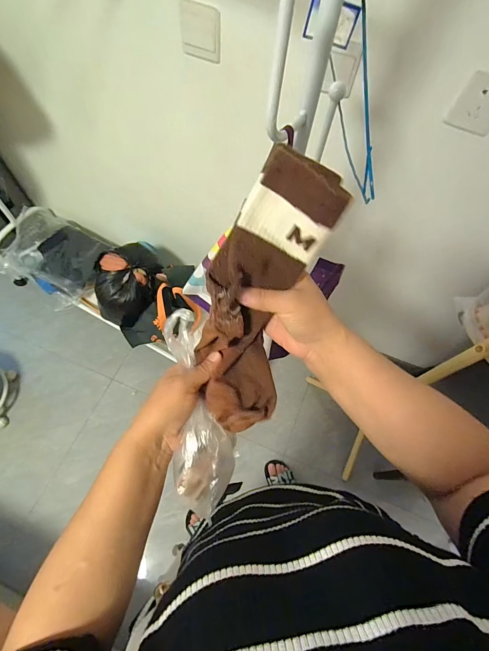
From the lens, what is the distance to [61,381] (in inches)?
56.70

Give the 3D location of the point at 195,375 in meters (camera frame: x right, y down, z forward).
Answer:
(-0.053, 0.054, 0.343)

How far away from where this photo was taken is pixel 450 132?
0.676 meters

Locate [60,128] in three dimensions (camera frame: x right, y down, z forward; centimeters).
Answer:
(-63.7, -68.2, 112.7)

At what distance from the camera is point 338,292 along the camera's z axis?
114.7cm

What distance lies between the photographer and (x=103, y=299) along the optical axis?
119.0 centimetres

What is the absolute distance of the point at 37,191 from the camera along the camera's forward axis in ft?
4.929

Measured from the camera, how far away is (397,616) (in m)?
0.178

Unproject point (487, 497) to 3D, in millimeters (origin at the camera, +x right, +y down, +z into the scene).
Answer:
(198, 141, 261)

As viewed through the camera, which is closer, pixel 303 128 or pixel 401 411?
pixel 401 411

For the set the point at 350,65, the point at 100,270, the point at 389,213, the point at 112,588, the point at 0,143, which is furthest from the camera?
the point at 0,143

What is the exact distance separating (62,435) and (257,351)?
4.509 feet

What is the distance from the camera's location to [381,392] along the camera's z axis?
31.4 cm

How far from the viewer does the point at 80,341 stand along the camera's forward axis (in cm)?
147.5

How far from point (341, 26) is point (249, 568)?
1.902 ft

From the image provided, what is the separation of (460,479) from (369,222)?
82.9cm

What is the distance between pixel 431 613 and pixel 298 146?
19.47 inches

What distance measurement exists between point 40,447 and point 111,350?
496 millimetres

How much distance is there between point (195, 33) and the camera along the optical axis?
70.5 cm

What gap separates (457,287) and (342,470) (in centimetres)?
80.6

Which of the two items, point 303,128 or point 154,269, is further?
point 154,269

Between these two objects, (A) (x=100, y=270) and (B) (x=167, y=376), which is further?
(A) (x=100, y=270)

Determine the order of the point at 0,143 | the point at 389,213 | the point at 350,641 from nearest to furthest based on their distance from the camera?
1. the point at 350,641
2. the point at 389,213
3. the point at 0,143
